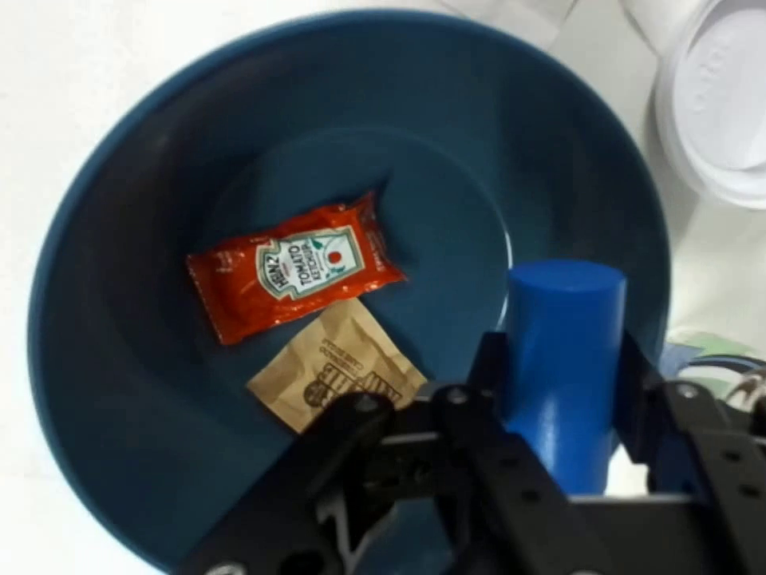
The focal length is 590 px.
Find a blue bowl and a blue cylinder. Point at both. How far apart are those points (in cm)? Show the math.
Blue bowl: pixel (381, 72), depth ≈ 17.3 cm
Blue cylinder: pixel (566, 343), depth ≈ 14.7 cm
Gap in the image plane ≈ 9.2 cm
Depth gap = 17.3 - 14.7 = 2.6 cm
Distance = sqrt(gap in the image plane^2 + depth gap^2) = sqrt(9.2^2 + 2.6^2) = 9.6 cm
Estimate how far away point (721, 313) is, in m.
0.28
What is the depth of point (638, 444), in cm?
14.9
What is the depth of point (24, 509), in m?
0.21
